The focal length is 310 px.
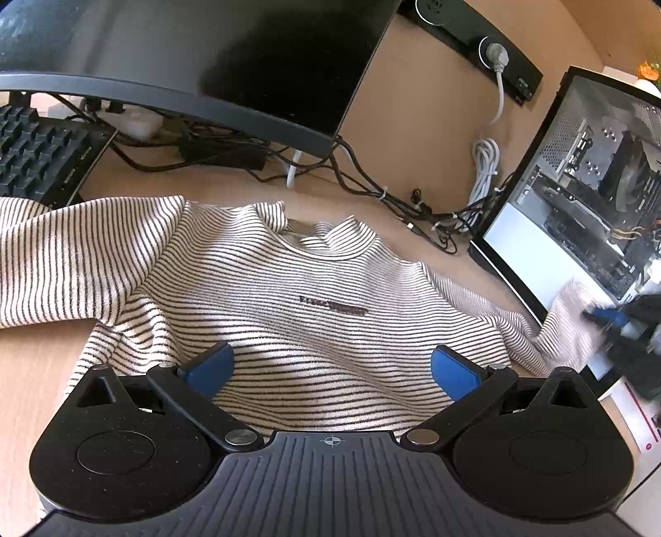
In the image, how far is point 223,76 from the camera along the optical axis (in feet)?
0.599

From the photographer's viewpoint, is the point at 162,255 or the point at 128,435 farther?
the point at 162,255

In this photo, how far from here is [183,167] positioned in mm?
314

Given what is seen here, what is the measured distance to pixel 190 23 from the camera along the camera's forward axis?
0.153 m

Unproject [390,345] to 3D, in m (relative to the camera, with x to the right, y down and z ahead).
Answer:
(0.044, 0.058, 0.207)

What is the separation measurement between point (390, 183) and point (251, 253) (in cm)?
33.7

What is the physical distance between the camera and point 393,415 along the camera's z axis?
0.148 meters

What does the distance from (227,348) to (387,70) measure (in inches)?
16.98

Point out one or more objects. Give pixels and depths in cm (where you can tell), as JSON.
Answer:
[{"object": "glass-sided computer case", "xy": [578, 198]}, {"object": "keyboard", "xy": [37, 157]}, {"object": "dark monitor", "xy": [186, 54], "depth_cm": 16.6}, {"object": "wooden counter", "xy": [37, 359]}, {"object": "black power strip", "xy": [474, 37], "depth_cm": 31.8}, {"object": "striped sweater", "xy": [264, 298], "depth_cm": 19.6}]

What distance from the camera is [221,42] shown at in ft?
0.551

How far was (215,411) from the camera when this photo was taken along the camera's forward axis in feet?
0.216

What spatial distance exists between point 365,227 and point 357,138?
20.7 cm

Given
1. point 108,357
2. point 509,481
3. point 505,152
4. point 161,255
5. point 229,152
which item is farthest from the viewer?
point 505,152

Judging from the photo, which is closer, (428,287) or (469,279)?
(428,287)

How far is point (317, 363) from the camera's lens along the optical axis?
0.158m

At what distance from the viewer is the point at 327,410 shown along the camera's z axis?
0.142 metres

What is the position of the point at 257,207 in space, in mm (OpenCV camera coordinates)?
(-61, -49, 250)

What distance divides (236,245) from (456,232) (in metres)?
0.423
